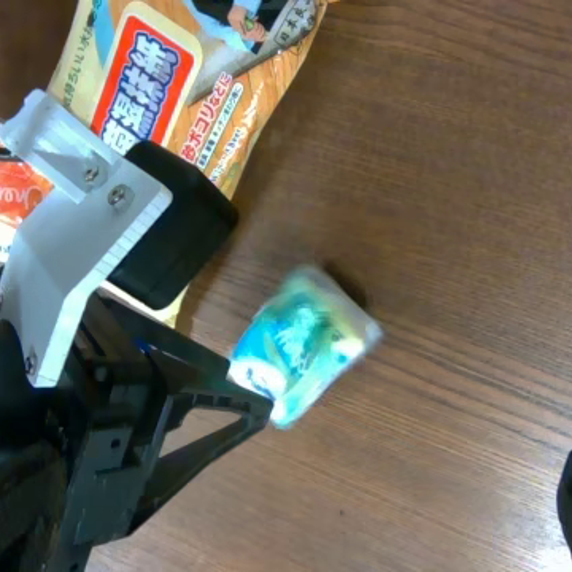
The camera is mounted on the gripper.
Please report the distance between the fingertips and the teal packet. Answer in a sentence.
Distance is 6.3in.

